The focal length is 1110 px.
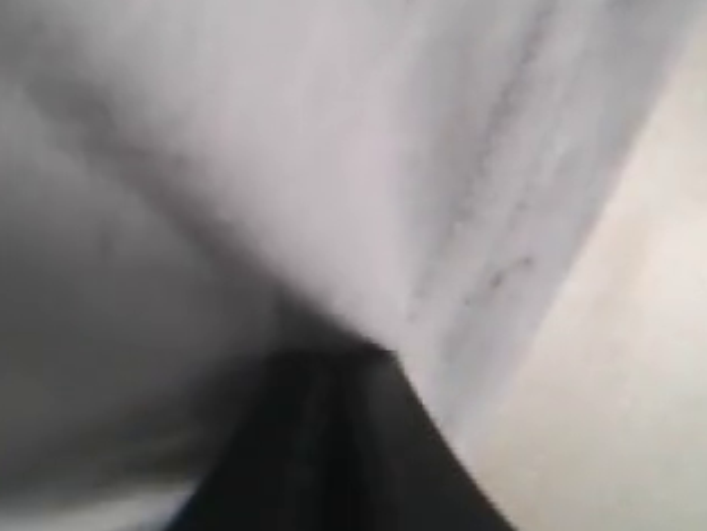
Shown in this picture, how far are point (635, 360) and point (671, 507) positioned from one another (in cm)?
3.4

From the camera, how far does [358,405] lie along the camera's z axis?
104 millimetres

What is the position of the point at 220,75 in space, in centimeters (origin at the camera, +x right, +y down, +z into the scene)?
(-1.3, -1.8, 10.6)

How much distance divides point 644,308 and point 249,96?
0.238ft

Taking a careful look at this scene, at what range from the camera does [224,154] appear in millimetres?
110

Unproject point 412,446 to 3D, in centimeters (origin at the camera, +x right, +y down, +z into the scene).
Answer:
(0.5, 1.5, 9.7)

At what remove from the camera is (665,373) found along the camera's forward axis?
165 millimetres

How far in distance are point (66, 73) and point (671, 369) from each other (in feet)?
0.337

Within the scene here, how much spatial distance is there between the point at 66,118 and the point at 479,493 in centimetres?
4.9

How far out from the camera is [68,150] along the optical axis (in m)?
0.104

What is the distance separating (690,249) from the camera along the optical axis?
0.154 metres

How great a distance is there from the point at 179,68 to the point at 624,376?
0.284 ft

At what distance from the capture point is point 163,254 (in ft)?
0.374

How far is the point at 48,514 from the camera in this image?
0.405ft

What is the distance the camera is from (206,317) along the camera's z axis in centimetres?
11.9

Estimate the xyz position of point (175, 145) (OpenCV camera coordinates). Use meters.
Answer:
(-0.017, -0.012, 0.108)

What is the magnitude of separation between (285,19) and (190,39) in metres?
0.010

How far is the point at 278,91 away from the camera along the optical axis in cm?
11.0
